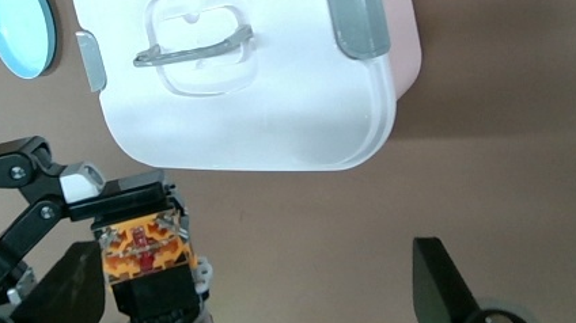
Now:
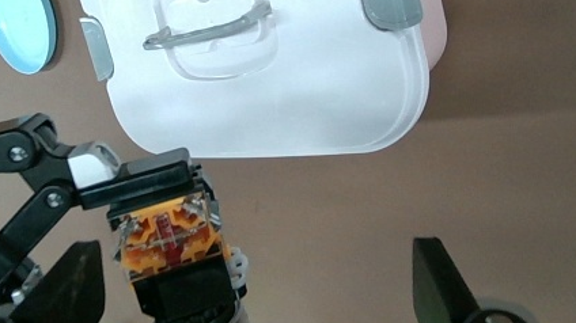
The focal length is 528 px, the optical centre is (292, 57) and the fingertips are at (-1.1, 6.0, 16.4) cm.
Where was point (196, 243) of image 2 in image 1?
[166, 253]
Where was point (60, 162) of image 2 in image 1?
[53, 180]
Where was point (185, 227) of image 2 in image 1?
[157, 239]
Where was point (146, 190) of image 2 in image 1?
[125, 206]
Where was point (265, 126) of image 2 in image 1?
[245, 142]
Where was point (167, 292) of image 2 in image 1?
[140, 294]
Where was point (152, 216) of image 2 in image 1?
[129, 229]
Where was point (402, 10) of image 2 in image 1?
[371, 41]
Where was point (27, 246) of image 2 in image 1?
[22, 251]
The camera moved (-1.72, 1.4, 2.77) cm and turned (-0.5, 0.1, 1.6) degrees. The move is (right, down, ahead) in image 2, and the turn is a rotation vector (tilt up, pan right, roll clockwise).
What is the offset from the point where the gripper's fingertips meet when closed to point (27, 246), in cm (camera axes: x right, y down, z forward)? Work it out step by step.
Same point in image 1: (22, 251)
Lens distortion: small, but the parallax is too slight for a reliable depth
Estimated depth ~ 17.1 cm
Right of the camera = (x - centre x) * depth / focal length = (27 - 292) * 17.1 / 528 = -8.6 cm
Down from the camera = (y - centre y) * depth / focal length = (246 - 57) * 17.1 / 528 = 6.1 cm
Offset = (right, down, depth) - fingertips = (-8.6, 6.1, 17.1) - (-1.1, 6.0, 16.4) = (-7.5, 0.1, 0.7) cm
Between the fingers? no
